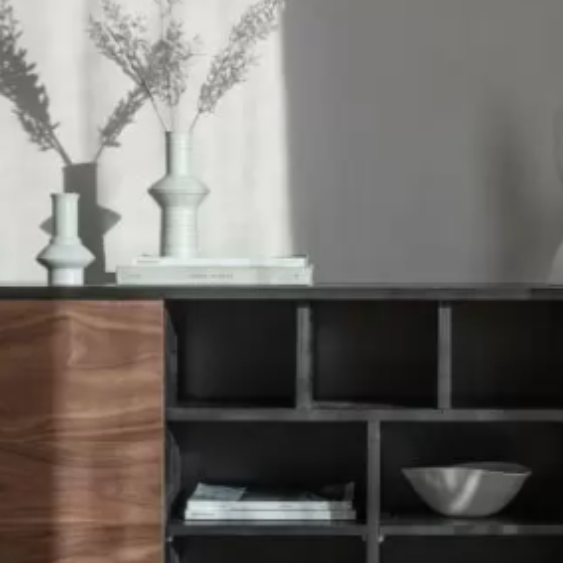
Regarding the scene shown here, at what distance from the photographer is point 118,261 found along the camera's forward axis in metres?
3.05

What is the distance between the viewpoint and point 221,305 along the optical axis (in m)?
2.99

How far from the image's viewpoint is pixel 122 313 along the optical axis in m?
2.67

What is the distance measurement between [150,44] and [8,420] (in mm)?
801

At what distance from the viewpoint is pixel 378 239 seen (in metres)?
3.03

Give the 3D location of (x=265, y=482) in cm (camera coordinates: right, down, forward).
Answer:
(-3, 37, 298)

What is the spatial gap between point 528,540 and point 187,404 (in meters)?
0.71

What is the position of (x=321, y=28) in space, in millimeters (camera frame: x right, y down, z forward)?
(76, -481, 3025)

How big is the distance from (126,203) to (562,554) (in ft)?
3.47

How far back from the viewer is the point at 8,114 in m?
3.05

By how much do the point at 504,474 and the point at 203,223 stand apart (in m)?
0.76

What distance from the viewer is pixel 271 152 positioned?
119 inches

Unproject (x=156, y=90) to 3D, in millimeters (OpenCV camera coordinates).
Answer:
(-237, -363, 3034)

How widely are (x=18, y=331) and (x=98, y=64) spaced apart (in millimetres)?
627

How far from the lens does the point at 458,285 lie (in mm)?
2761

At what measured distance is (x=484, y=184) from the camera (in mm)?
3018

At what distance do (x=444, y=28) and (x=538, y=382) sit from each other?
2.28 ft

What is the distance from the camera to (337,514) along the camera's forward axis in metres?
2.72
